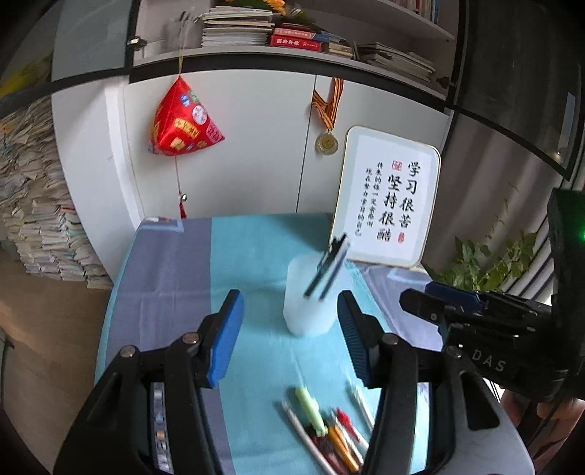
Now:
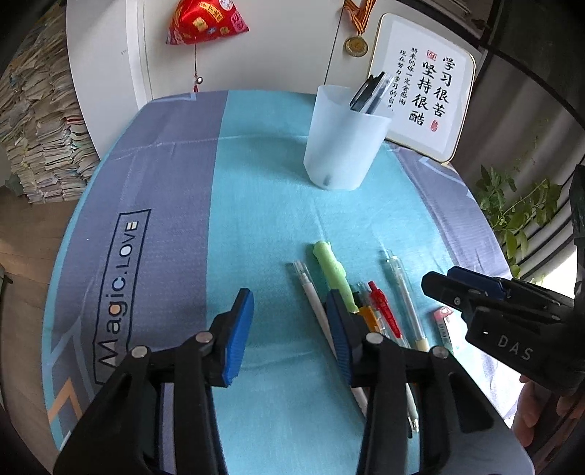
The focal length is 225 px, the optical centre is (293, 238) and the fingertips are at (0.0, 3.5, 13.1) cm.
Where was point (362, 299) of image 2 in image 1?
[330, 421]
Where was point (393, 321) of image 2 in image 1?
[354, 433]
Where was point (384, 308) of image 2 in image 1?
[348, 425]
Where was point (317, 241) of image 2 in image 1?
[297, 385]
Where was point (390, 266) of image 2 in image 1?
[353, 394]
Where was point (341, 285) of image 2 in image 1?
[314, 417]
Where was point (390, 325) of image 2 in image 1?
[352, 435]
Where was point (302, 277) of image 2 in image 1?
[288, 412]
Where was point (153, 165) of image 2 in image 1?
[160, 318]
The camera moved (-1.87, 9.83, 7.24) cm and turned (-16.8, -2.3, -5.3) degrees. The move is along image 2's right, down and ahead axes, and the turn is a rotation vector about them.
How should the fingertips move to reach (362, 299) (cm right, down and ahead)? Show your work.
Match in image 1: (330, 421)
Lens distortion: noticeable, but triangulation still works here
With the camera's turn undone = (330, 421) rotated by (16.8, 2.3, 5.3) degrees = (321, 333)
Parallax in x = 321 - 362 = -41 px
Pixels from centre = 321 - 293 = 28 px
Depth = (focal length * move right - pixels from centre * move ahead) / parallax = (225 * (-1.87) - 28 * 7.24) / (-41) = (-420.75 - 202.72) / (-41) = -623.47 / (-41) = 15.2 cm
Right of the camera ~ 4.9 cm
Down from the camera ~ 4.3 cm
Offset = (right, down, depth) - fingertips = (4.9, 4.3, 15.2) - (0.0, 3.5, 13.1) = (4.9, 0.8, 2.1) cm
Between the fingers? no
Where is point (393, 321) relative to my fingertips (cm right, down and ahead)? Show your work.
Match in image 1: (354, 433)
Lens distortion: noticeable, but triangulation still works here
With the camera's turn undone = (354, 433) rotated by (16.8, 2.3, 5.3) degrees = (340, 344)
Parallax in x = 340 - 393 = -53 px
Pixels from centre = 340 - 293 = 47 px
Depth = (focal length * move right - pixels from centre * move ahead) / parallax = (225 * (-1.87) - 47 * 7.24) / (-53) = (-420.75 - 340.28) / (-53) = -761.03 / (-53) = 14.4 cm
Right of the camera ~ 7.3 cm
Down from the camera ~ 6.0 cm
Offset = (right, down, depth) - fingertips = (7.3, 6.0, 14.4) - (0.0, 3.5, 13.1) = (7.3, 2.5, 1.3) cm
Between the fingers? no
